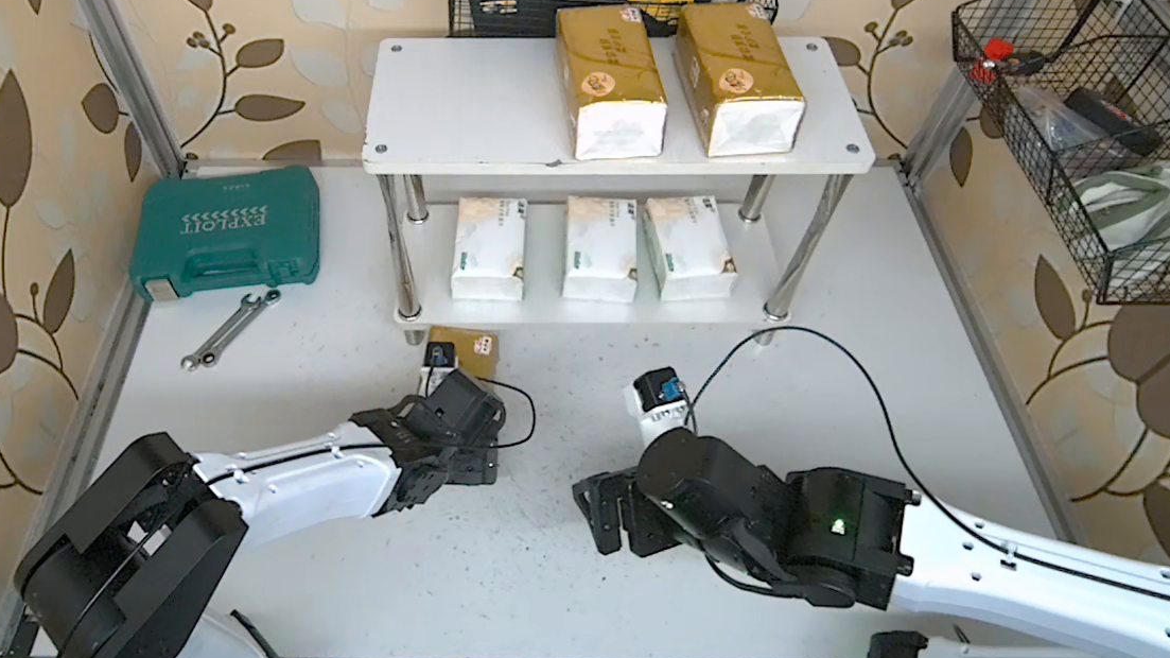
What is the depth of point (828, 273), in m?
1.091
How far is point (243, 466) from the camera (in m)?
0.518
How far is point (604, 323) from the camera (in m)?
0.980
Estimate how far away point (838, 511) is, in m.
0.518
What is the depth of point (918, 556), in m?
0.485
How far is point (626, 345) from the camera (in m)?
1.021
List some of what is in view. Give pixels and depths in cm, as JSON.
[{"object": "silver combination wrench", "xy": [205, 357], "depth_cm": 101.1}, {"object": "green tool case", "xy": [257, 228], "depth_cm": 108.8}]
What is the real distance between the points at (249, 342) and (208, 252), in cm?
13.8
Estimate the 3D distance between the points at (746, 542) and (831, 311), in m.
0.620
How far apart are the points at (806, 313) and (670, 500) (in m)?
0.597
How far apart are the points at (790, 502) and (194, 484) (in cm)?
40.0
